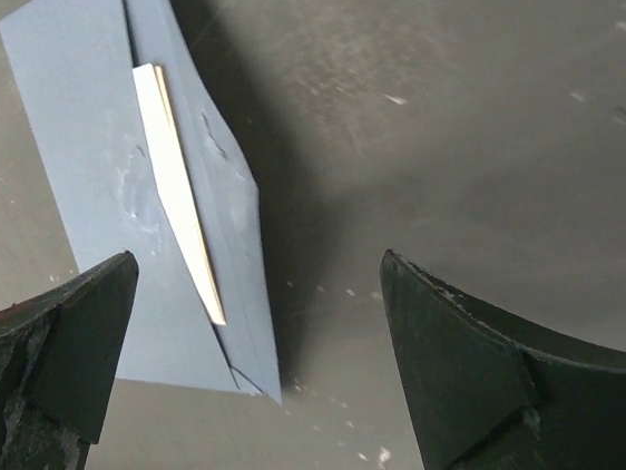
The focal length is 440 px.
Compute the real length of the letter. Answer in centimeters.

Roughly 12.1 cm.

